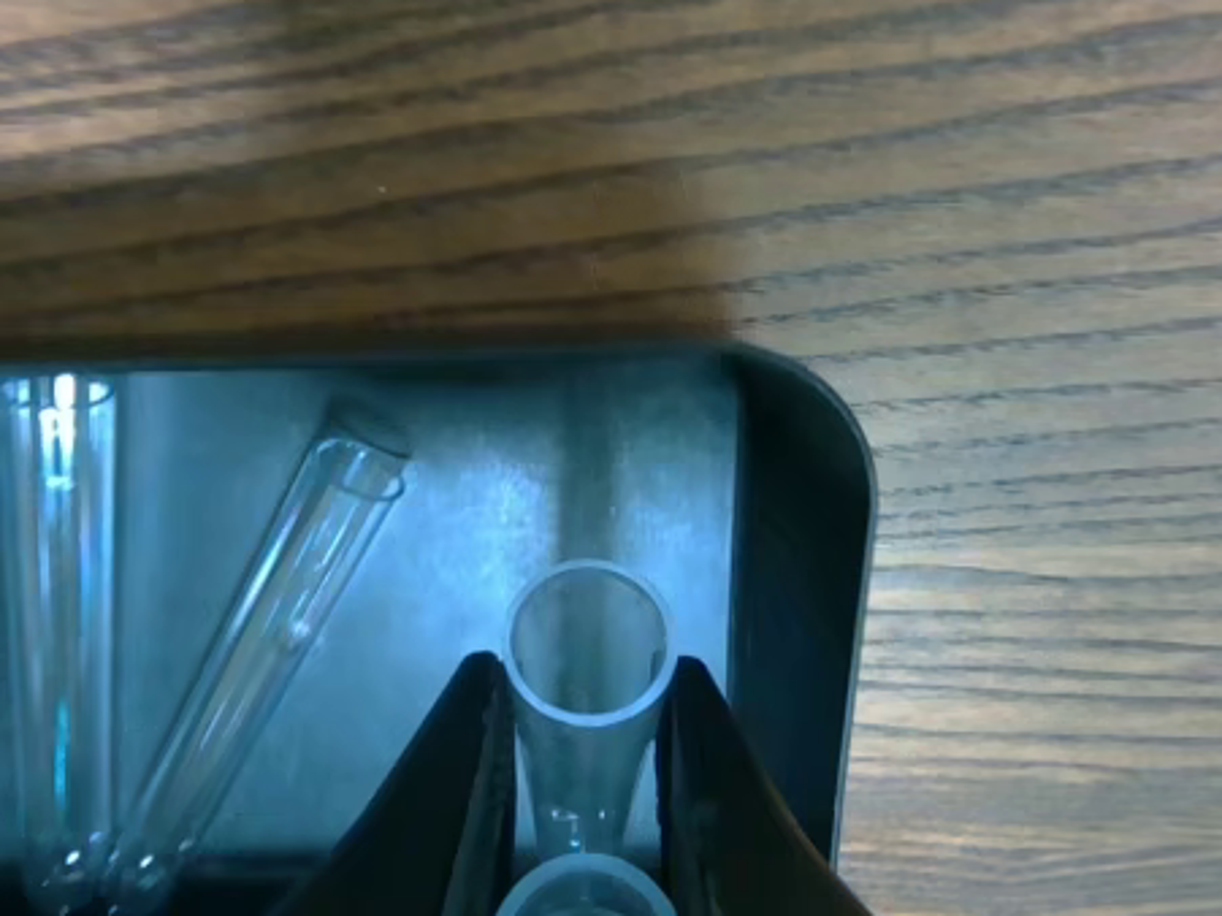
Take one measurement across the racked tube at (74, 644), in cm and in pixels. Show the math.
Real size ≈ 1.9 cm
Edge pixels: (12, 644), (112, 644)
Size in the image = 112 - 12 = 100 px
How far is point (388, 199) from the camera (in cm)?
14.0
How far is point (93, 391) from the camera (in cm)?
14.9
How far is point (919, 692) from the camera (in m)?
0.17
